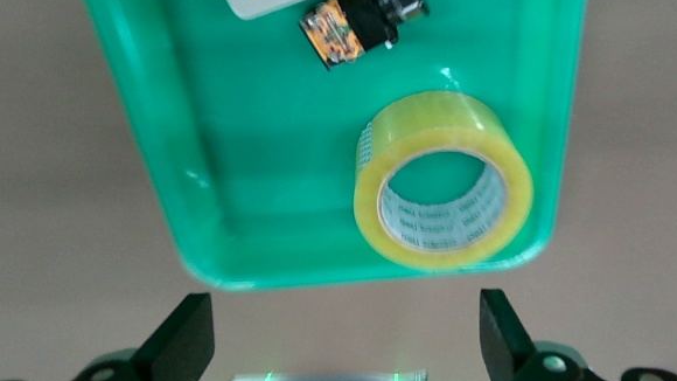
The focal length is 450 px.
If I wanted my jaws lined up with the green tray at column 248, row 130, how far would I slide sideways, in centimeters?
7.7 centimeters to the left
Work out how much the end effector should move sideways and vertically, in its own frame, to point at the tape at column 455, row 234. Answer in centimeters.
6.4 centimeters to the right, 2.3 centimeters down
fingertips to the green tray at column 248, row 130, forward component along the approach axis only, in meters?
0.144 meters
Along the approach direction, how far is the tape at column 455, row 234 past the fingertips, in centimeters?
14.5 centimeters
